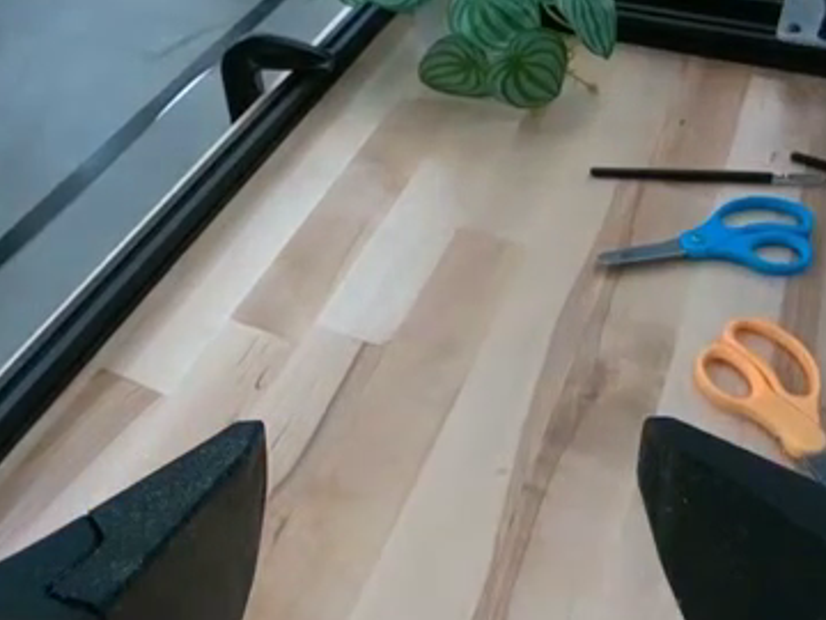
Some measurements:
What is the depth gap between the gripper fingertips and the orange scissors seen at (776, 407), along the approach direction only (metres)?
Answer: 0.205 m
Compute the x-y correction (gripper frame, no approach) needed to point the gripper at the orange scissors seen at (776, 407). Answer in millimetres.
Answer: Right by 165 mm; down by 96 mm
